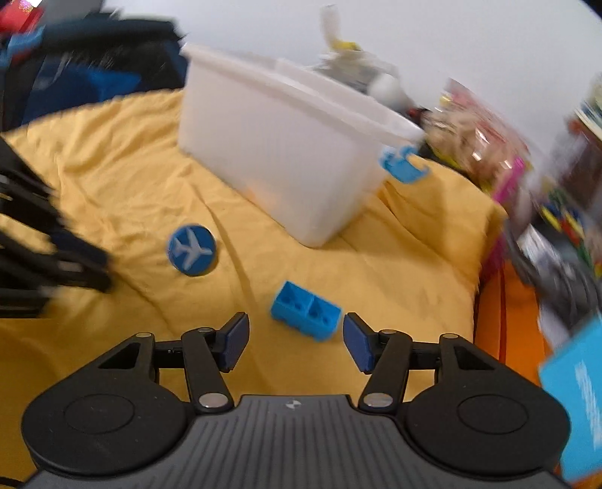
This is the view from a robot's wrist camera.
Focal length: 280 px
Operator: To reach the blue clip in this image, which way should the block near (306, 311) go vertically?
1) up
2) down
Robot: 1) up
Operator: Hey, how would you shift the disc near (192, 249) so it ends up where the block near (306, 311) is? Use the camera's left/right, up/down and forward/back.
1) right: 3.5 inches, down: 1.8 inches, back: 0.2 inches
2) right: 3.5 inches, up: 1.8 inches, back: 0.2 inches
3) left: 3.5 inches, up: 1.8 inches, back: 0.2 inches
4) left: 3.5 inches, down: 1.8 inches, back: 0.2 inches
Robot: 1) right: 3.5 inches, down: 1.8 inches, back: 0.2 inches
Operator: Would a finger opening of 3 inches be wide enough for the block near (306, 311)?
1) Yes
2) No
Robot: 1) Yes
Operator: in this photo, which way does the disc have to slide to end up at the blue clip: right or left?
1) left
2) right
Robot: 2) right
